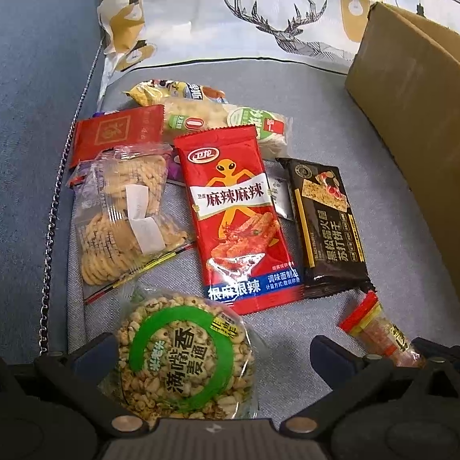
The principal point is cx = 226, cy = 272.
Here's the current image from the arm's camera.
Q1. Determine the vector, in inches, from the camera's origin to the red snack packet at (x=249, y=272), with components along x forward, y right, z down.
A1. (7.2, 0.8, 0.1)

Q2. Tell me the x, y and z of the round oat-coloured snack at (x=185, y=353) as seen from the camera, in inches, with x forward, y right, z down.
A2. (5.5, -0.6, 1.7)

